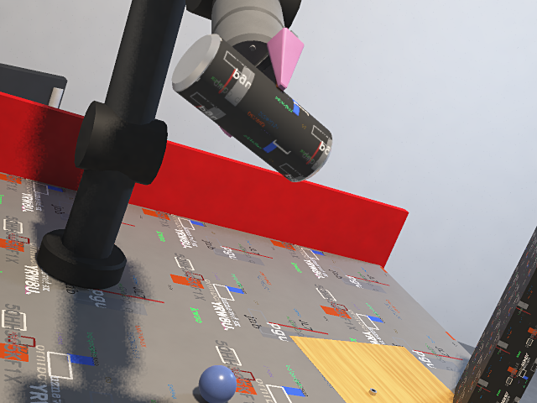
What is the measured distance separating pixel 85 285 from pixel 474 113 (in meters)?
2.803

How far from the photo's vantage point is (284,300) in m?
1.183

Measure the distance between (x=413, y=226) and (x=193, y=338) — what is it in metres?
2.755

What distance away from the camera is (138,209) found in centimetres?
133.4

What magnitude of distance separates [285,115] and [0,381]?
1.301ft

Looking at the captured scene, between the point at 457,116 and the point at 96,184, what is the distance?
9.036 feet

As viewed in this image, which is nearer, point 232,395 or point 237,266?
point 232,395

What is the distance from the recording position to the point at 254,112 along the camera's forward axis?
0.547 metres

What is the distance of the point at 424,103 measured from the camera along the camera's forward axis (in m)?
3.414

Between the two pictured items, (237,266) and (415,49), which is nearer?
(237,266)

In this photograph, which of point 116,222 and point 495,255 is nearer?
point 116,222

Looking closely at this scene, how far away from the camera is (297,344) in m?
1.043

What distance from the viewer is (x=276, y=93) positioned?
558 millimetres

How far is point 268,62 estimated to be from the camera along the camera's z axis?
2.009 feet

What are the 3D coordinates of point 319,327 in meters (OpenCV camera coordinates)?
(0.079, 0.196, 1.130)

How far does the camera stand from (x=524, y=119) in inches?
135.29

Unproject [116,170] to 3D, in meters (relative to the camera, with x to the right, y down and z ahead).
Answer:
(-0.196, -0.041, 0.935)
